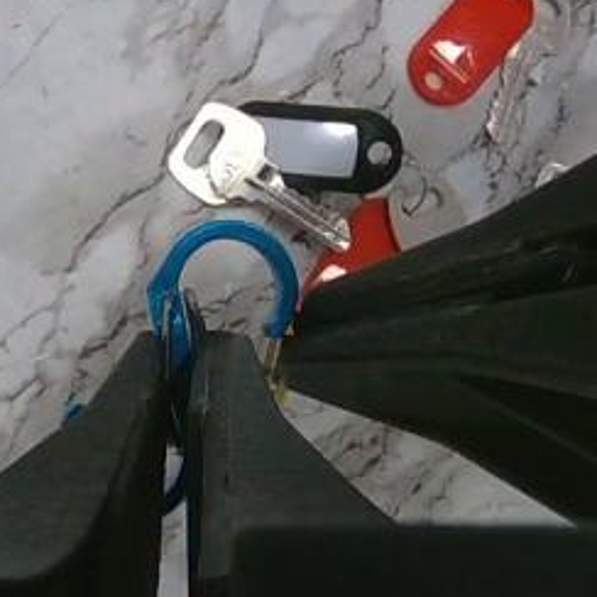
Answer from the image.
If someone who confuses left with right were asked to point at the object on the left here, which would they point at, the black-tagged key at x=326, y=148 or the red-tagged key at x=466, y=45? the red-tagged key
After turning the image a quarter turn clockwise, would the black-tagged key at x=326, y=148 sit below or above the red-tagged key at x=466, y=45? above
